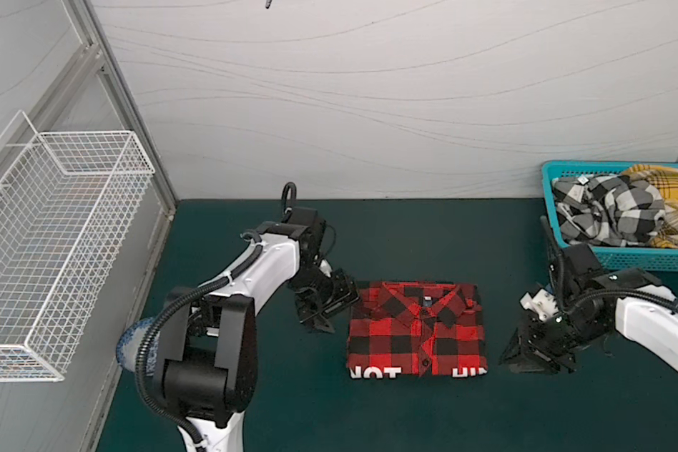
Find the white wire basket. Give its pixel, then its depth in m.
(14, 278), 0.702 m
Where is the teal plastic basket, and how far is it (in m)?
(638, 215), 1.053 m
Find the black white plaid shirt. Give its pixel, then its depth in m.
(637, 207), 1.065 m
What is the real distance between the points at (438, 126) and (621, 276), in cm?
58.6
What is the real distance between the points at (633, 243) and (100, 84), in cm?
111.3
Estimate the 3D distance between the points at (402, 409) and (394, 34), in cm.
68.0
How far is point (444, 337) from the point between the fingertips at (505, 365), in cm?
14.3
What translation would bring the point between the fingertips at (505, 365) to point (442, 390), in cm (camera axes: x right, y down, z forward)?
-9.7, 6.4, 8.9
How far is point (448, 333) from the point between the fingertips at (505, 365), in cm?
15.2
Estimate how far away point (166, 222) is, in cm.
125.8
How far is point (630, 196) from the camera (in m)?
1.086
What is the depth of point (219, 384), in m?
0.540
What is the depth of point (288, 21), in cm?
92.3
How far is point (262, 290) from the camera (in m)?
0.625
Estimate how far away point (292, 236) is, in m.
0.732
